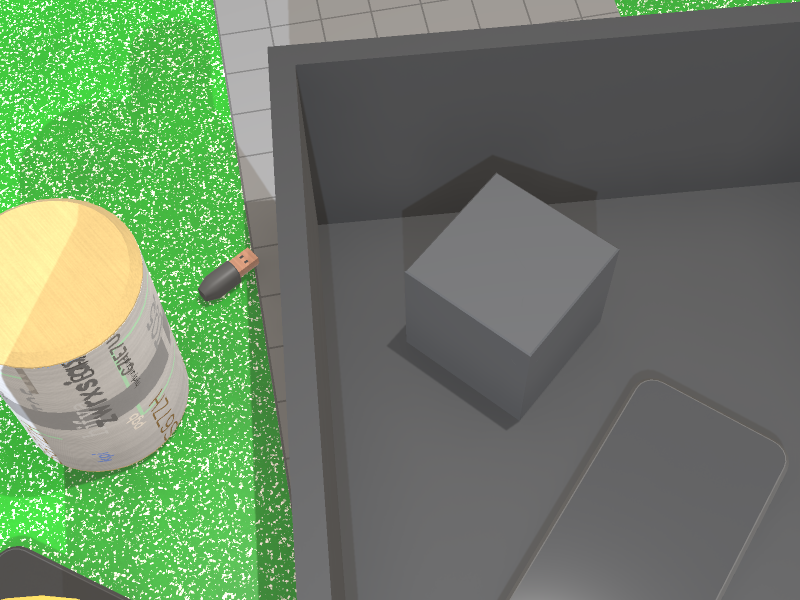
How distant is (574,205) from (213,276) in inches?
7.01

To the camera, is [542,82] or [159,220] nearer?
[542,82]

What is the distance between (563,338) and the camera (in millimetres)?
503

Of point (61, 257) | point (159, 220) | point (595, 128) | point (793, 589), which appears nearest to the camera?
point (61, 257)

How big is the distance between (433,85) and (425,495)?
174 millimetres

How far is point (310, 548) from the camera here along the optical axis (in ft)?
1.241

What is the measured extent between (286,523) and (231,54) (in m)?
0.264

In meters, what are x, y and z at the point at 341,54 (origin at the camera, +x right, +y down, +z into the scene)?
(-0.024, -0.099, 0.480)

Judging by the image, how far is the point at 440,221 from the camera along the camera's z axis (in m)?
0.579

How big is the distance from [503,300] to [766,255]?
158mm

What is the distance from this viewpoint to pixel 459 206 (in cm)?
57.7

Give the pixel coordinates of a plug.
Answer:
(227, 275)

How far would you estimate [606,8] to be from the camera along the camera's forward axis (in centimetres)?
64.9

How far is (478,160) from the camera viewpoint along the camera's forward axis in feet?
1.790

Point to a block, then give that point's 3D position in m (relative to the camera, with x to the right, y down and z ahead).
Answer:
(507, 294), at (0.044, -0.002, 0.484)

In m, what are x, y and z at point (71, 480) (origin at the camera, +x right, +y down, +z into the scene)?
(-0.144, 0.079, 0.520)

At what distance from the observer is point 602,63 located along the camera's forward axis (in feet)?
1.623

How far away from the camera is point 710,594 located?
47.8 cm

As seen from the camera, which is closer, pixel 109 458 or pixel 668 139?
pixel 109 458
